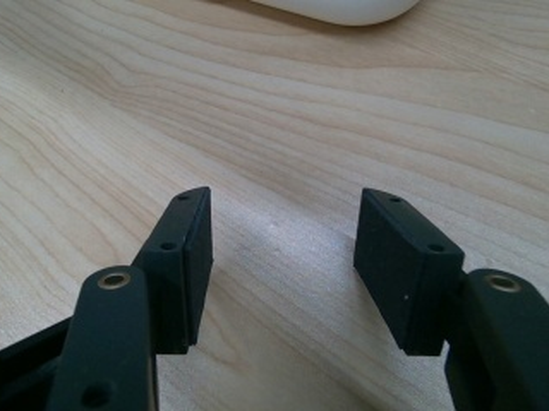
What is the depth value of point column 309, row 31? 0.162 m
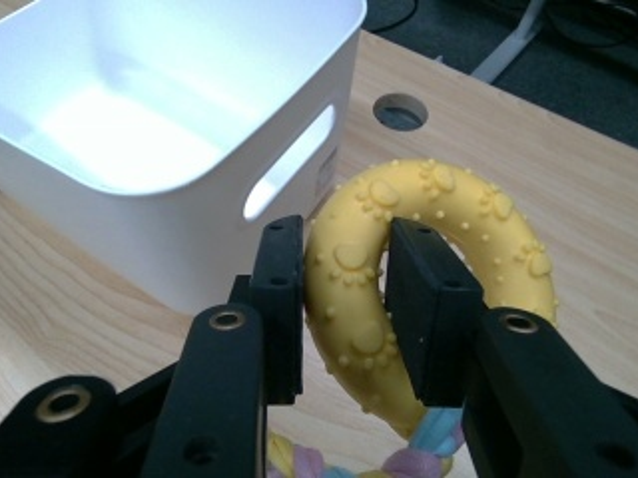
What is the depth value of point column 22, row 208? 0.325 m
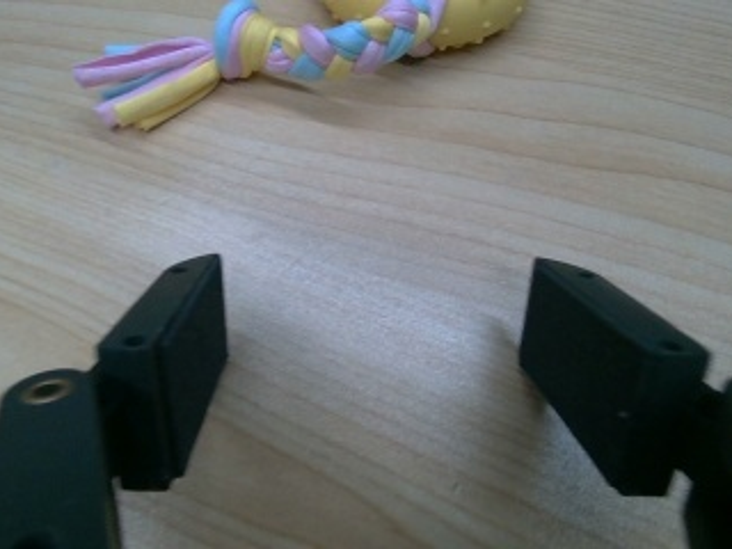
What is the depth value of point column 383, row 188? 0.126 m
